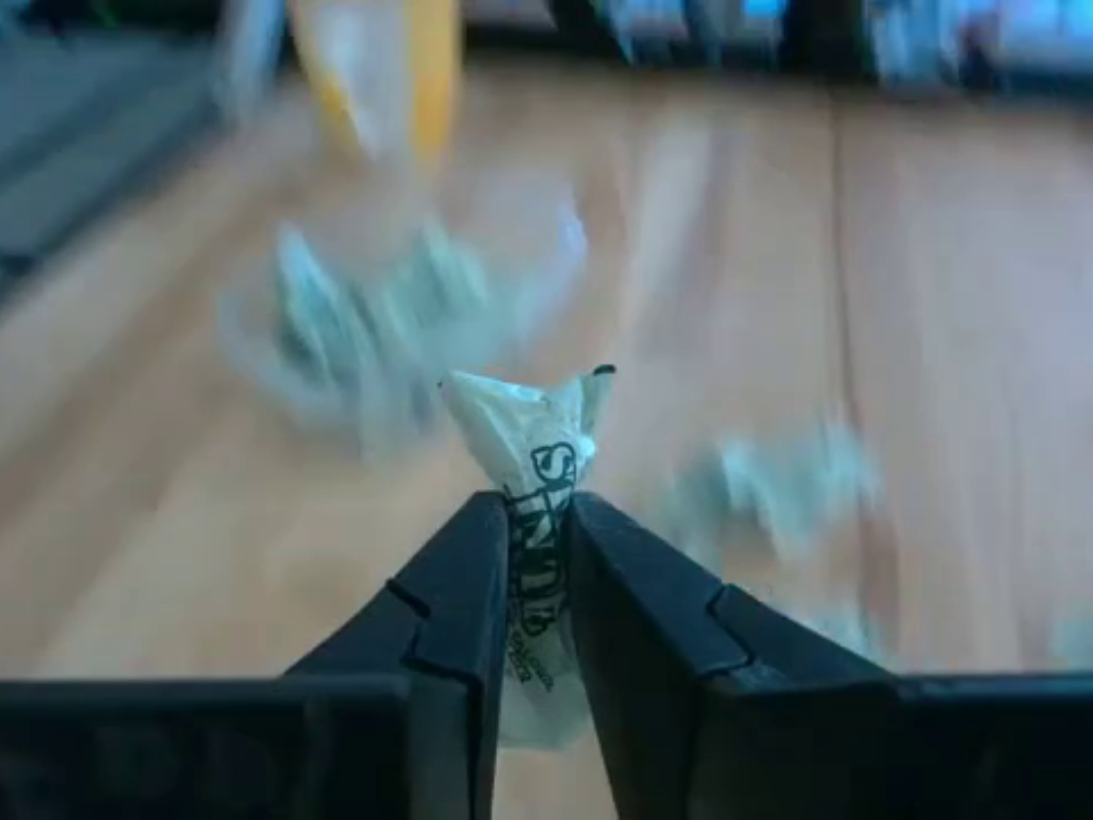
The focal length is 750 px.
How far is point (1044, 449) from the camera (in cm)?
26.6
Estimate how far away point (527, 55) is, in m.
0.53
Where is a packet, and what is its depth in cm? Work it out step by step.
Position in the image: (527, 424)
Opposite edges: (528, 387), (544, 749)
Apparent span = sqrt((544 - 528)**2 + (749 - 387)**2) = 362 px
Real span ~ 5.6 cm
Depth = focal length * real span / apparent span = 750 * 5.6 / 362 = 11.6 cm
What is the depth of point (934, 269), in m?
0.35
